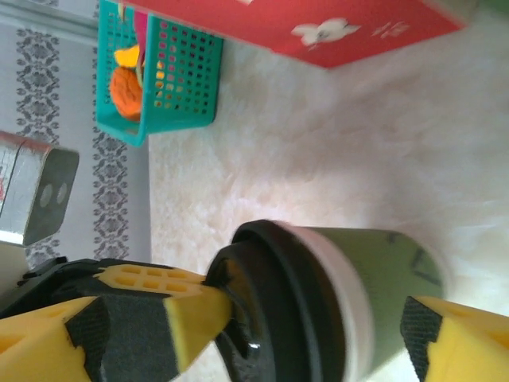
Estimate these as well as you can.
Prompt: For a student exercise: find the displacement, in the gripper frame, from the fingertips to the teal basket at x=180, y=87. A rough figure will do.
Response: From the current fingertip position, the teal basket is reached by moving 9 centimeters to the left, 3 centimeters up and 33 centimeters forward.

Prompt: my fingertips and the black lid at x=273, y=248, less than 1.8 centimeters apart?
Response: Nope.

